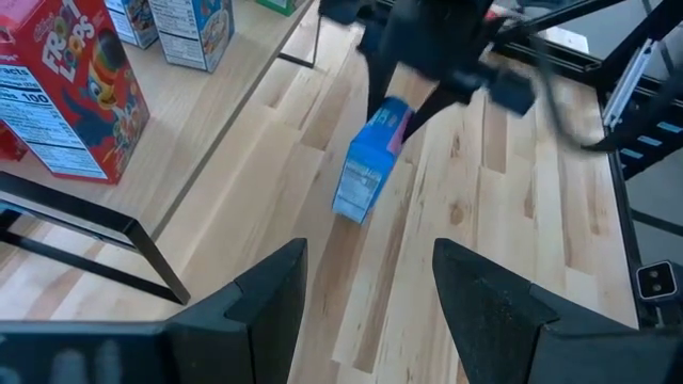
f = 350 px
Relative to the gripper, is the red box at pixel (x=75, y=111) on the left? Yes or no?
Yes

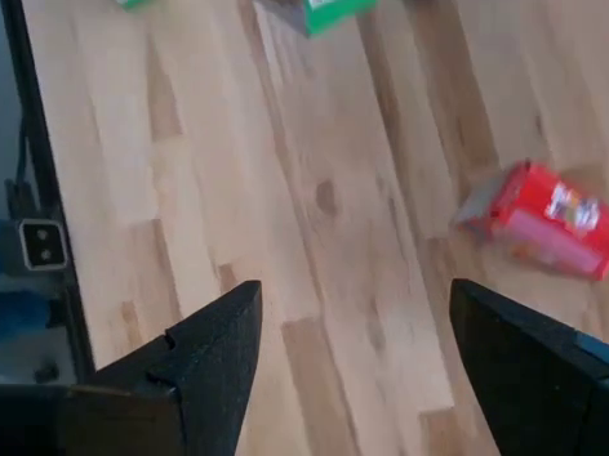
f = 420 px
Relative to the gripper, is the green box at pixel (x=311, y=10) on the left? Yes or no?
Yes

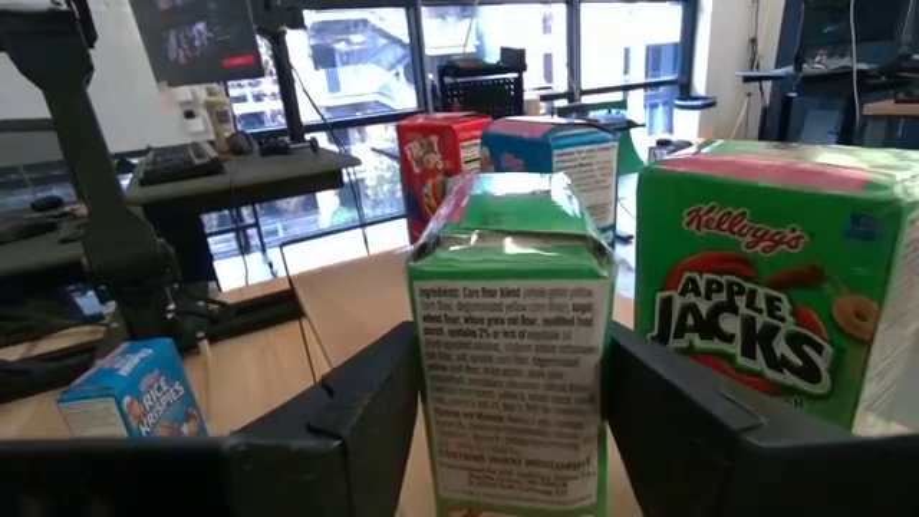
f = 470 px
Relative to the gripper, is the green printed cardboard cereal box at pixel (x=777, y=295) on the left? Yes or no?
No

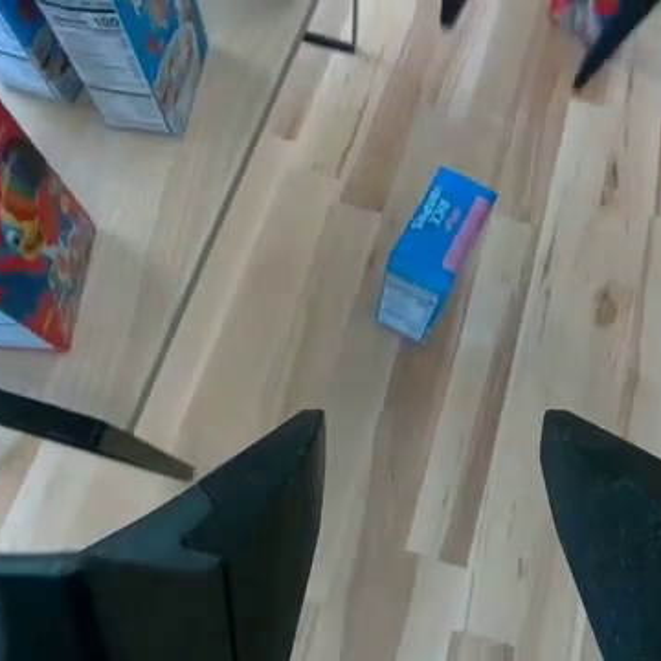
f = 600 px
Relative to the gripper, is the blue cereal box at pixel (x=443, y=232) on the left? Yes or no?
No

